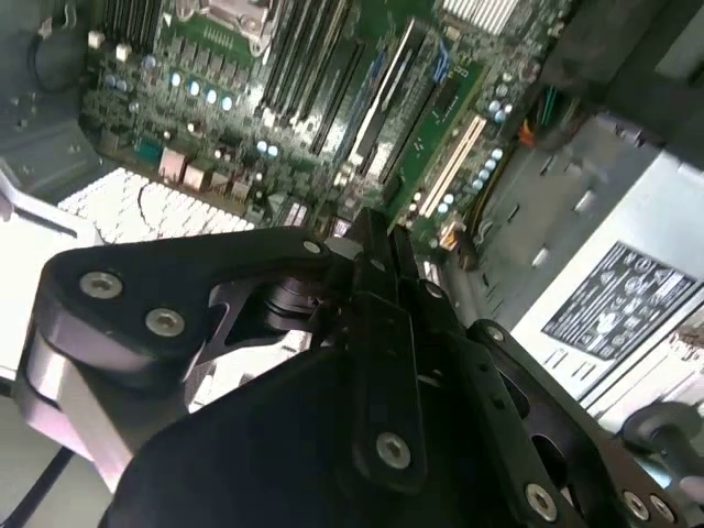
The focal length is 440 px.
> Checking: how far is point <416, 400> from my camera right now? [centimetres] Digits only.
7.4
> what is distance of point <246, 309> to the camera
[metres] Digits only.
0.107
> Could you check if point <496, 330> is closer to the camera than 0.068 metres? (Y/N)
N
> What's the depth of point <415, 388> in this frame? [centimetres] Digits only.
7.7
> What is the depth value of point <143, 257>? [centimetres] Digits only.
8.1
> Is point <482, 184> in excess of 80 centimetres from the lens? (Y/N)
N
